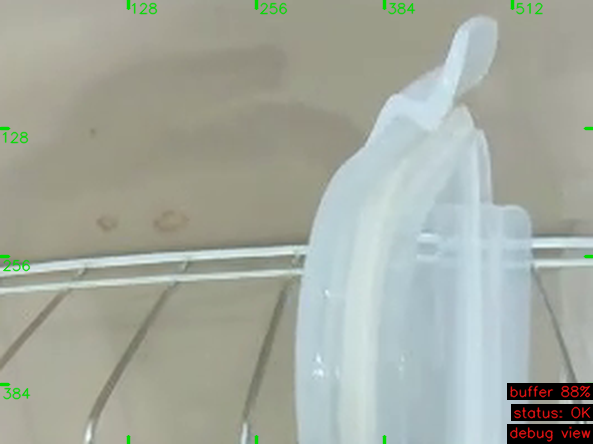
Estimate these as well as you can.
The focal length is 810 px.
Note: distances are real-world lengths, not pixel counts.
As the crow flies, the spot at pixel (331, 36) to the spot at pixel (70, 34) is 88 mm.
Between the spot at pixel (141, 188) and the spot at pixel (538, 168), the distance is 127 mm.
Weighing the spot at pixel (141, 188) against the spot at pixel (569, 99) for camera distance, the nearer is the spot at pixel (569, 99).
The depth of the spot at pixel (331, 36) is 243 mm.
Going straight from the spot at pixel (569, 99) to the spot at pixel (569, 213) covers 35 mm.
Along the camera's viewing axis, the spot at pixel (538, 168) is 236 mm out.
